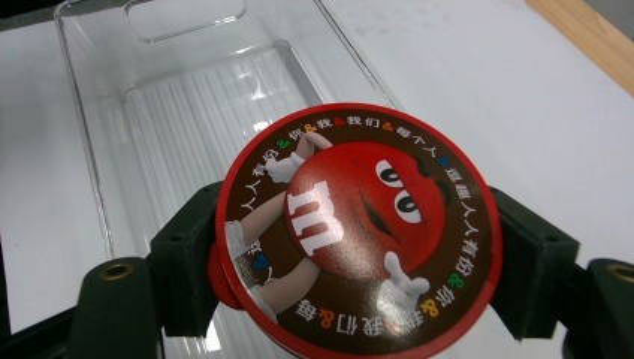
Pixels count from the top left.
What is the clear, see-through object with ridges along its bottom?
A clear plastic tray
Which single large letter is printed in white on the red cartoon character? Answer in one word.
M
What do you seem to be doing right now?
You seem to be holding a round candy container over or near a clear plastic tray.
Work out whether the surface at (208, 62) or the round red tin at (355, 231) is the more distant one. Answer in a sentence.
The farther one is the surface at (208, 62).
